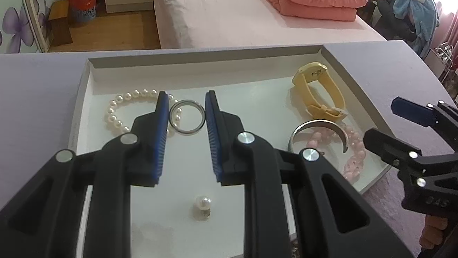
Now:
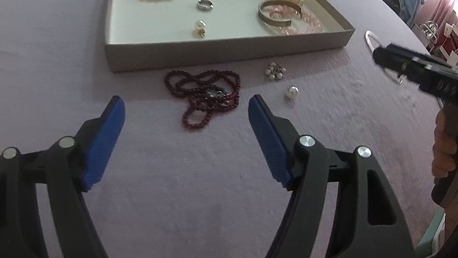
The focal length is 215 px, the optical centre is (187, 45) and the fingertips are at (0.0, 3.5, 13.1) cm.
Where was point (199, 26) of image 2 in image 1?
[203, 205]
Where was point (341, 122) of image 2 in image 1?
out of view
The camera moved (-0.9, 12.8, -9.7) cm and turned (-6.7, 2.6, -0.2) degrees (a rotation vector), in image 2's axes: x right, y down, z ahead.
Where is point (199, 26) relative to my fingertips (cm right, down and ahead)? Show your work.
Match in image 1: (203, 205)
Lens distortion: too large to triangulate
Depth by eye: about 24.7 cm
Right of the camera = (x - centre x) * depth / focal length = (199 - 187) * 24.7 / 215 = 1.4 cm
Down from the camera = (y - centre y) * depth / focal length = (26 - 45) * 24.7 / 215 = -2.2 cm
From the fingertips = (right, down, depth) - fingertips = (1.4, -2.2, 24.7) - (0.0, 3.5, 13.1) = (1.4, -5.7, 11.6) cm
Between the fingers? no
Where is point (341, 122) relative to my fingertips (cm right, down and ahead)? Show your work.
Match in image 1: out of view, so can't triangulate
Depth by eye: about 17.2 cm
Right of the camera: about 16.2 cm
Down from the camera: about 8.1 cm
From the fingertips = (right, down, depth) - fingertips = (16.2, 8.1, 17.2) - (0.0, 3.5, 13.1) = (16.2, 4.6, 4.1) cm
Between the fingers? no
